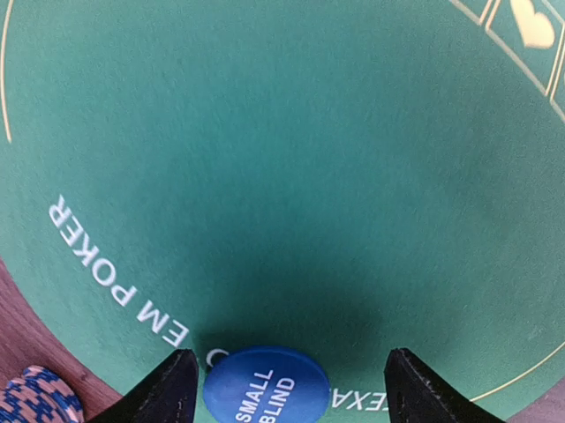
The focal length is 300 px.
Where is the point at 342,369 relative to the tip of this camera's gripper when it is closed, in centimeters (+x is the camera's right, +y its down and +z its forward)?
(1.9, 0.7, 1.0)

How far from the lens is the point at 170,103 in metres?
0.087

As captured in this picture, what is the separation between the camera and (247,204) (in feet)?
0.304

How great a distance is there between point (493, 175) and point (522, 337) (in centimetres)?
8.5

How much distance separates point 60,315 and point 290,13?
14.6 cm

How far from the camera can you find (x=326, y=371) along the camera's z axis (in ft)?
0.334

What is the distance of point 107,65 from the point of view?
0.084 meters

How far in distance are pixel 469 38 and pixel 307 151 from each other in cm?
8.1

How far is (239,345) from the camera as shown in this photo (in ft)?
0.324

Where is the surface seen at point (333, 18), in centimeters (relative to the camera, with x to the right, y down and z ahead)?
(1.6, -6.4, 8.6)

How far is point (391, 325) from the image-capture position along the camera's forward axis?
0.101 meters

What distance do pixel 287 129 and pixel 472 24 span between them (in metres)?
0.089

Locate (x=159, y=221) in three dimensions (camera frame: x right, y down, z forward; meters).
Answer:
(-0.042, 0.004, 0.092)

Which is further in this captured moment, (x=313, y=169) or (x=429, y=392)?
(x=313, y=169)

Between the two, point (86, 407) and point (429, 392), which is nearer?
point (429, 392)

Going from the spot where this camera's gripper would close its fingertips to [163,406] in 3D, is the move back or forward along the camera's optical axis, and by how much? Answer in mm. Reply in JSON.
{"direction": "back", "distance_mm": 23}

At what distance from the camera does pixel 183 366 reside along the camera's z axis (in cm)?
8.7

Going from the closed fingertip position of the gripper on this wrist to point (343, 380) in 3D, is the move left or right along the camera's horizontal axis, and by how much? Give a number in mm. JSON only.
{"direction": "right", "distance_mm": 21}

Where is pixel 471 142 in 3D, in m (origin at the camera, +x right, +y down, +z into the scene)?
(0.068, -0.025, 0.093)

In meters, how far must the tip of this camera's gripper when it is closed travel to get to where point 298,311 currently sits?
0.021

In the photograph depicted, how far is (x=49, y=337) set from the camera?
0.322 ft

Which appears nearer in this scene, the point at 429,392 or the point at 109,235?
the point at 429,392

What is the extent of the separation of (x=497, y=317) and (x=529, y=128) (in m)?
0.083

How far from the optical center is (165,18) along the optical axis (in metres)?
0.083
